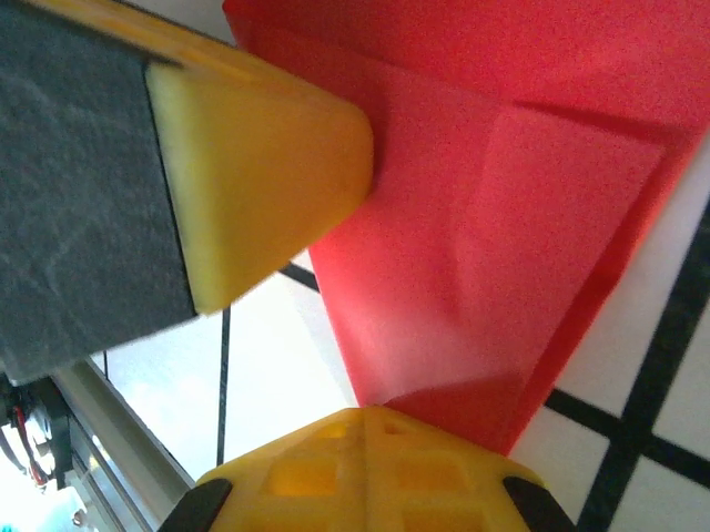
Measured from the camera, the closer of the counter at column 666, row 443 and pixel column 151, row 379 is the counter at column 666, row 443.
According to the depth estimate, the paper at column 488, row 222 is 6.8 cm from the camera.
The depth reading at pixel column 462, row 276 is 7.3 cm.
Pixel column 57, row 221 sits 5.5 cm from the camera.
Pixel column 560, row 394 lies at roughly 6.7 cm from the camera.
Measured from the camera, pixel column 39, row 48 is 4.6 cm away.
